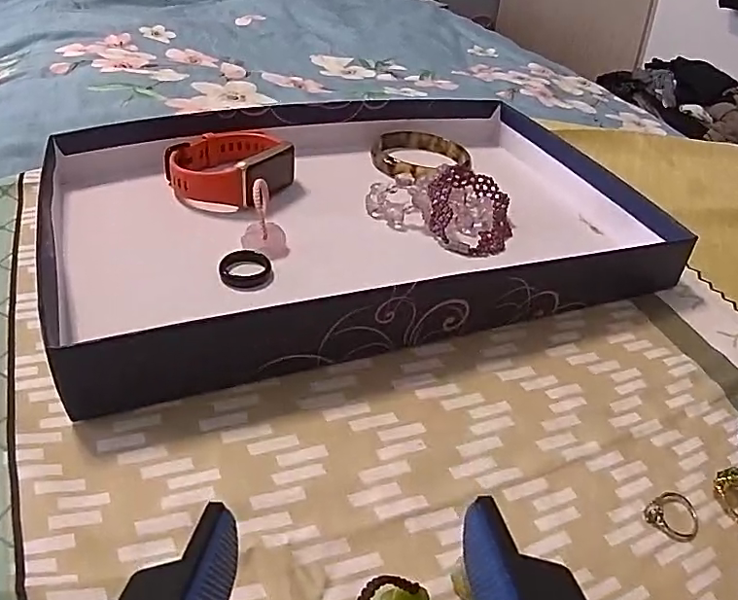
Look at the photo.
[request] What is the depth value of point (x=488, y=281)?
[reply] Around 226 mm.
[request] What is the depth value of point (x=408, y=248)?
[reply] Around 288 mm.
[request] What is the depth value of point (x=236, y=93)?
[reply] Around 630 mm.
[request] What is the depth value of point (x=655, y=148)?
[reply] Around 475 mm.
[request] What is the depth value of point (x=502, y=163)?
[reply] Around 391 mm.
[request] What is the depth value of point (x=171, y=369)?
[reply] Around 185 mm.
